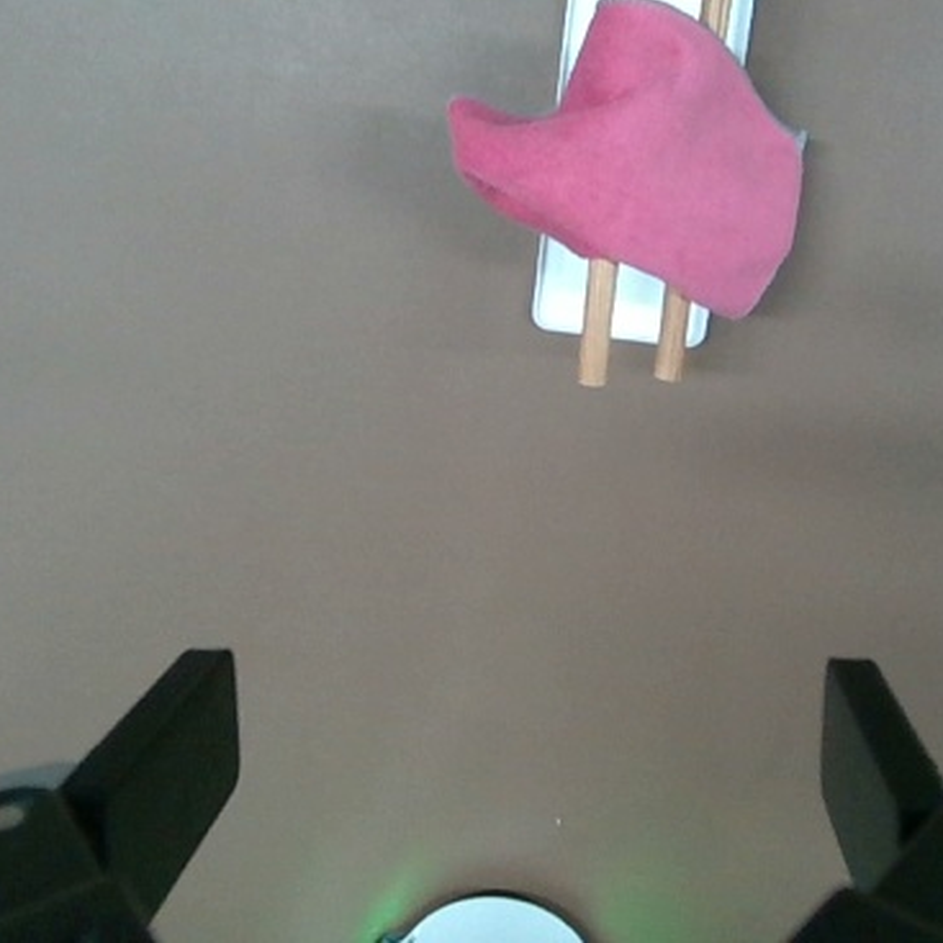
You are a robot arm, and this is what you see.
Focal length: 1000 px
Q1. Find the left/right offset of the magenta cloth near x=659, y=170 relative to the tips of the gripper. A rough figure will do. Say it as you would aloud.
A1. Right by four centimetres

Q2. Tell me how much farther the gripper must advance to line up with the magenta cloth near x=659, y=170. A rough figure will do. Say it as you would aloud.
A2. Thirty-one centimetres

Q3. From the hand camera, give the magenta cloth near x=659, y=170's vertical offset from the gripper centerline. A rough figure will do. Say it as you would aloud.
A3. Up by eleven centimetres

